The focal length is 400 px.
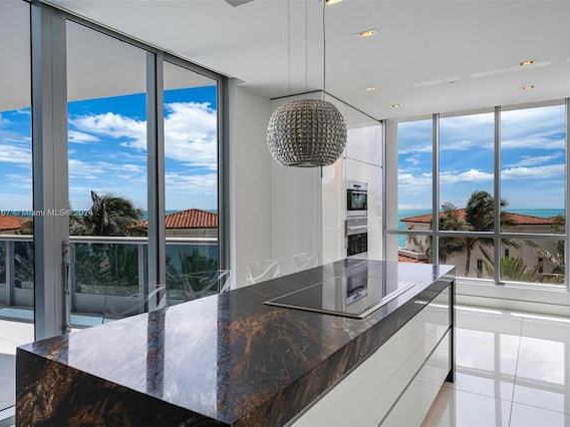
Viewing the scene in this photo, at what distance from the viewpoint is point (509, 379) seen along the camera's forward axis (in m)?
3.17

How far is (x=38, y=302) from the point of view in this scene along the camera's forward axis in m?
2.62

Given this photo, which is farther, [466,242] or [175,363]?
[466,242]

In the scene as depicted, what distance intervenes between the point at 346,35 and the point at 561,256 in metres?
4.24

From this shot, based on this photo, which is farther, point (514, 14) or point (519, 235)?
point (519, 235)

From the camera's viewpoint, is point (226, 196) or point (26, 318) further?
point (226, 196)

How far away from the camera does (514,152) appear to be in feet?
17.9

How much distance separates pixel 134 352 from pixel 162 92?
279 centimetres

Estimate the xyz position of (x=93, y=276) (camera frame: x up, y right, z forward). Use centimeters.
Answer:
(-46, -141, 293)

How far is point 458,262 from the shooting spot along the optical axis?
5825mm

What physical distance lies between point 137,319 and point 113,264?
1671mm

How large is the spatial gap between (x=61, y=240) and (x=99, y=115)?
3.19 feet

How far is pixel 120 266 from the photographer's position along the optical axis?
10.4 feet

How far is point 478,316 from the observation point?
494cm

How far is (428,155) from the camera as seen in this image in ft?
19.8

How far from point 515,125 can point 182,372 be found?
579cm

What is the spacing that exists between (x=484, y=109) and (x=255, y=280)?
4158 millimetres

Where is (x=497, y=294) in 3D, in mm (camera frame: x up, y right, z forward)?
(-1094, 2876, 5360)

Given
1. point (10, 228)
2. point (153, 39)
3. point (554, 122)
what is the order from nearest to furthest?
point (10, 228) → point (153, 39) → point (554, 122)

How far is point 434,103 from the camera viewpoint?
16.6 feet

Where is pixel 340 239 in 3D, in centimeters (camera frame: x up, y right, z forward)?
(-30, 66, 470)

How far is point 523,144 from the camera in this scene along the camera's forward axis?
17.7 ft

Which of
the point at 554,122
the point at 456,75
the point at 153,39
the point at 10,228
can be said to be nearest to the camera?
the point at 10,228
